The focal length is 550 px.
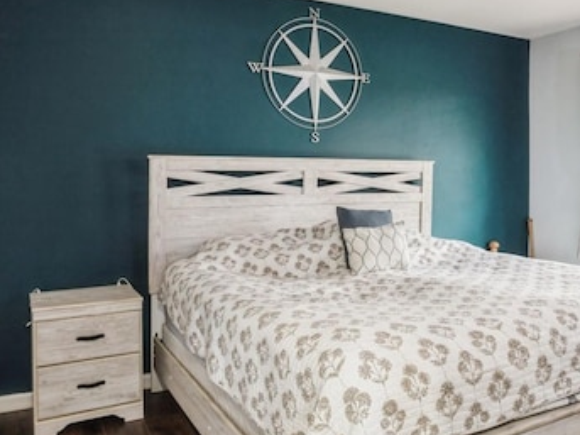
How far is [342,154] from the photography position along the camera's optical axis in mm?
3875

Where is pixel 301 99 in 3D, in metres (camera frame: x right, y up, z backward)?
(0.09, 0.80, -3.71)

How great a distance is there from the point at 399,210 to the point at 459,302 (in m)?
1.93

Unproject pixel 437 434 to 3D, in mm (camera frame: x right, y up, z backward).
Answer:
(406, -595, -1480)

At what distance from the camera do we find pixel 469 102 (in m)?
4.39

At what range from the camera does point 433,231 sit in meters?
4.26

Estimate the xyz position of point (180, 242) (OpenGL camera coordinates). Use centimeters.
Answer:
(-64, -15, -327)

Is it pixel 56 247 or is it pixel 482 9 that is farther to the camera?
pixel 482 9

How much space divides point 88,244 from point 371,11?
250cm

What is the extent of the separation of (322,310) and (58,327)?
1.42m

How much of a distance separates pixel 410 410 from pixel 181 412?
188cm

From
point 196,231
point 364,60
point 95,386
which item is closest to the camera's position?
point 95,386

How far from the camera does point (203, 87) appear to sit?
3.42 meters

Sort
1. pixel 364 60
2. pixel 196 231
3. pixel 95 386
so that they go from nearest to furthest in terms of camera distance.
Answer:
pixel 95 386
pixel 196 231
pixel 364 60

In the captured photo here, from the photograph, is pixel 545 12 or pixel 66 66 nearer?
pixel 66 66

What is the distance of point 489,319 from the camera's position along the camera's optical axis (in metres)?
1.78

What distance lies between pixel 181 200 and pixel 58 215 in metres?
0.67

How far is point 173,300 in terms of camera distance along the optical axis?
9.62 feet

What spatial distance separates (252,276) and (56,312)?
94cm

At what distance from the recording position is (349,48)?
12.6 feet

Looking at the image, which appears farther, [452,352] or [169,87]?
[169,87]

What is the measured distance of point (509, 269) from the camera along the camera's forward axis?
9.33 ft

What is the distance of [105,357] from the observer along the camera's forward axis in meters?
2.78
